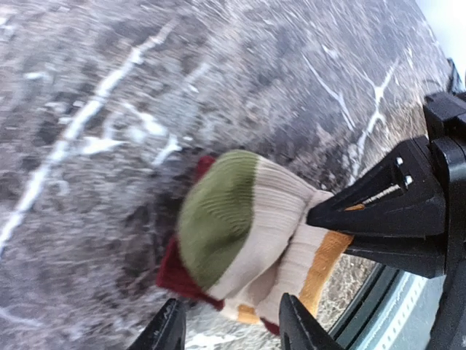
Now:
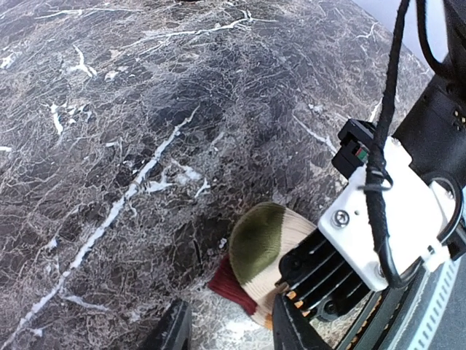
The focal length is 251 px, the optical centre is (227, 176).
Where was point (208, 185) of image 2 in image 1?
[178, 146]
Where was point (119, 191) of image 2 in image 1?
[41, 153]
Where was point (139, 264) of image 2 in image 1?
[73, 266]
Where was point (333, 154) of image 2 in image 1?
[344, 117]
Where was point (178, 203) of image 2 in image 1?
[130, 173]
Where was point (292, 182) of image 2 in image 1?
[294, 150]
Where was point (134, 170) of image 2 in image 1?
[65, 119]
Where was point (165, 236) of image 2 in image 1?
[109, 226]
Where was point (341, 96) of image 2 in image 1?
[359, 46]
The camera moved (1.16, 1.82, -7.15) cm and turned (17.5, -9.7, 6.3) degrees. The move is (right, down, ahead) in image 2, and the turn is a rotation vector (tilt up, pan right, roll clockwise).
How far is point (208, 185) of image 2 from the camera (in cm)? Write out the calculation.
Match in image 1: (178, 146)
Lens distortion: small
With the camera's turn undone = (178, 146) rotated by (-17.5, 9.7, -6.3) degrees = (222, 226)
Parallax in y = 226 − 185 = 41 px
Pixels from centre = 226 − 176 = 50 px
Depth = (focal length × move down − pixels from centre × move ahead) ÷ parallax = (251 × 1.82 − 50 × (-7.15)) ÷ 41 = (456.82 − (-357.5)) ÷ 41 = 814.32 ÷ 41 = 19.9 cm
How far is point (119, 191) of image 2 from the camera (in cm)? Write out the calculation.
Match in image 1: (41, 153)
Lens distortion: too large to triangulate
Estimated depth ≈ 18.1 cm
